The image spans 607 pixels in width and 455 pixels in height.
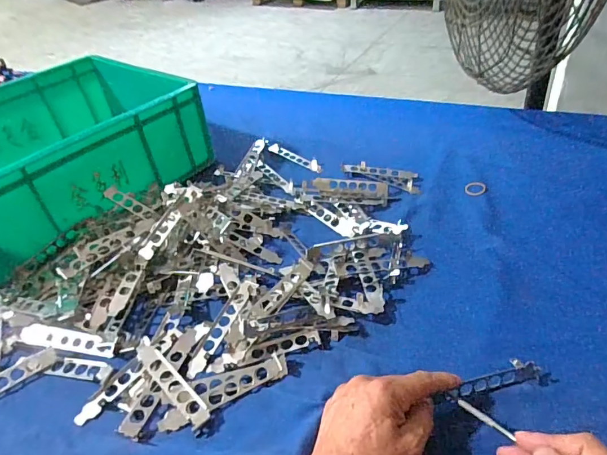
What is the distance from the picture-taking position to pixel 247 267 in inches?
22.00

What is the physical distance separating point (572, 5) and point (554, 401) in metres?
0.565

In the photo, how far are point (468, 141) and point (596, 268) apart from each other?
0.341 metres

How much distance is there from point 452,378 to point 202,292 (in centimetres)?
30.7

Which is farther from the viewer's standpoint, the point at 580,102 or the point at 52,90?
the point at 580,102

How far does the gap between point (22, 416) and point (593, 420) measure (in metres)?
0.537

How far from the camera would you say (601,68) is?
99.6 cm

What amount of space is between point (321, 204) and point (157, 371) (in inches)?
12.26

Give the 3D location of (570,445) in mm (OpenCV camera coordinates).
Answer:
(174, 142, 270)

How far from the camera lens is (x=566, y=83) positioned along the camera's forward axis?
1.039 metres

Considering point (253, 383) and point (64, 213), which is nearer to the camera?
point (253, 383)

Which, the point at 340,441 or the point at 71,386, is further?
the point at 71,386

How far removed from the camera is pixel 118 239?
1.893ft

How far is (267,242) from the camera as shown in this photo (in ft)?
1.970

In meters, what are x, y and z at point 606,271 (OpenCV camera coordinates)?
(0.356, 0.052, 0.485)

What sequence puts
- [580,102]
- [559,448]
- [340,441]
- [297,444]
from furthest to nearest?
[580,102] → [297,444] → [340,441] → [559,448]

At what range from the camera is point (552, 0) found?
64.5 cm

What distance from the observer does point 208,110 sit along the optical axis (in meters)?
0.930

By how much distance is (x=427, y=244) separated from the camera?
56.2cm

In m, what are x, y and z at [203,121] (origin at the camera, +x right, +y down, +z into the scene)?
(-0.164, -0.175, 0.745)

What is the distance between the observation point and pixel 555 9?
64.3 centimetres

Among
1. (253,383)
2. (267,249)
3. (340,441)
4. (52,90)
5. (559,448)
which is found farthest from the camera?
(52,90)

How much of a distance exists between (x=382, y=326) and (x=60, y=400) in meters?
0.334
